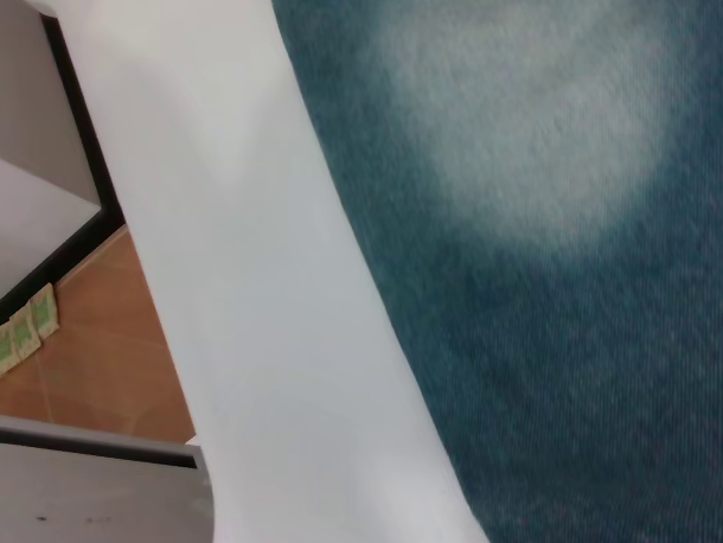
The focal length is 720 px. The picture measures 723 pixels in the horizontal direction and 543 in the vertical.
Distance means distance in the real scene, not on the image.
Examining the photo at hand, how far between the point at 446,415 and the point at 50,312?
1.525m

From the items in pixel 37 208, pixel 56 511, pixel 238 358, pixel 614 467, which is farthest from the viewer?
pixel 37 208

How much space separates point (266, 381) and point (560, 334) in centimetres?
11.3

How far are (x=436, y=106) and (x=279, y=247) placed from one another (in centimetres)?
8.4

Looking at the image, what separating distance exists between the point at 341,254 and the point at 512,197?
2.70 inches

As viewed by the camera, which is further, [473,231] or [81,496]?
[81,496]

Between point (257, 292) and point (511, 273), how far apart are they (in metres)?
0.106

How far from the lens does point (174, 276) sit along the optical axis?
0.317 metres

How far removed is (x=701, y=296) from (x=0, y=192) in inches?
56.20

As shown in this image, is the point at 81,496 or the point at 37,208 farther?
the point at 37,208

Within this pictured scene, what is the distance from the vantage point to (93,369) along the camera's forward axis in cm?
147.3

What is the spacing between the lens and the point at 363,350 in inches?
10.17

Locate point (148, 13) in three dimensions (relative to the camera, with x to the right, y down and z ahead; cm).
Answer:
(-11.4, -13.8, 39.0)

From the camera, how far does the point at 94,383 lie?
4.784 ft

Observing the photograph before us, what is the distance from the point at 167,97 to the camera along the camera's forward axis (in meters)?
0.359

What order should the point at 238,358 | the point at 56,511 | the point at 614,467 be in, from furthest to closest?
the point at 56,511
the point at 238,358
the point at 614,467

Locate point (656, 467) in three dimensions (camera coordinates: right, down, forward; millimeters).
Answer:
(82, 55, 201)

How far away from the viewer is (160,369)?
1378 mm

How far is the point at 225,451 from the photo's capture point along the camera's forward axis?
275 mm

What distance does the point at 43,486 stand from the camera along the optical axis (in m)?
0.542

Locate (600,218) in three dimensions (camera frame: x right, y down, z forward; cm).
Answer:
(7.7, -1.7, 23.2)

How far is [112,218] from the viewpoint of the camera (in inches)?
61.27

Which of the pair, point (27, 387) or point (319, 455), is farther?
point (27, 387)
